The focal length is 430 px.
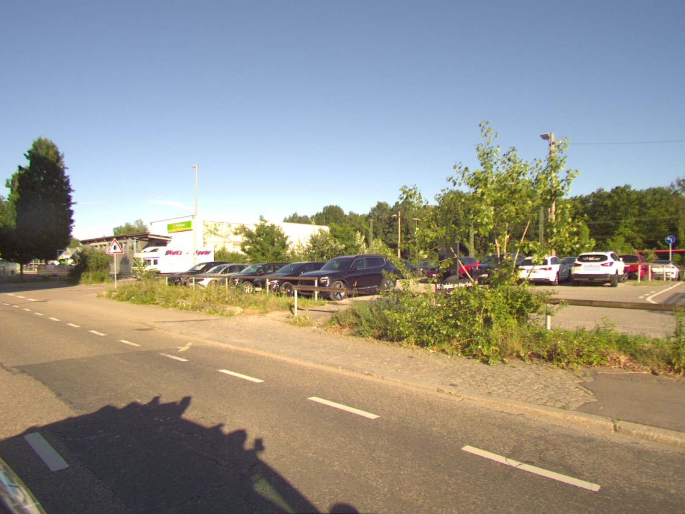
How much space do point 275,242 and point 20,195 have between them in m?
28.8

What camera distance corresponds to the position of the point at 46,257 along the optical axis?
4364cm

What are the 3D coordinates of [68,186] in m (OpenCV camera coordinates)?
(-29.62, -7.42, 45.61)

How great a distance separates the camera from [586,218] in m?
6.53

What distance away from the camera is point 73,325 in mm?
13304

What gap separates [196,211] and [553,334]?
28.0m

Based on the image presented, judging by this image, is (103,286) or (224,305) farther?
(103,286)

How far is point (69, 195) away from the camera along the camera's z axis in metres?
46.0

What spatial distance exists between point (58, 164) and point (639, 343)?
179ft

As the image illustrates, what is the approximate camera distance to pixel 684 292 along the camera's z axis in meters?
15.9

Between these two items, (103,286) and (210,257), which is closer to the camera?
(103,286)

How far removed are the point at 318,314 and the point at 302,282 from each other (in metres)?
2.26

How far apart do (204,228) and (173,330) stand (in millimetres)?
47526

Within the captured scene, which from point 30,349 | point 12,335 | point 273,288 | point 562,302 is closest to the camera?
point 562,302

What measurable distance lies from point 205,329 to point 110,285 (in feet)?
114

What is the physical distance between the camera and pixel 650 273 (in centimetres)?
2172

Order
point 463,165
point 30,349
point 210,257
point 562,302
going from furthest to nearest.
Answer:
point 210,257 > point 30,349 > point 463,165 > point 562,302

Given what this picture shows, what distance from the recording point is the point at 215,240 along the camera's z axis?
191 feet

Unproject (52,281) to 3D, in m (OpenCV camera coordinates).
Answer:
(-30.33, 2.50, 44.15)

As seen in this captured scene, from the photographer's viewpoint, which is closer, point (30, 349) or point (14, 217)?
point (30, 349)

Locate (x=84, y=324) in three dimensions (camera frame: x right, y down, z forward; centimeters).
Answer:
(-825, 211, 1353)

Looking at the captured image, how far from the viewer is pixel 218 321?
41.5 ft

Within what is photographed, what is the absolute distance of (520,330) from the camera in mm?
7249
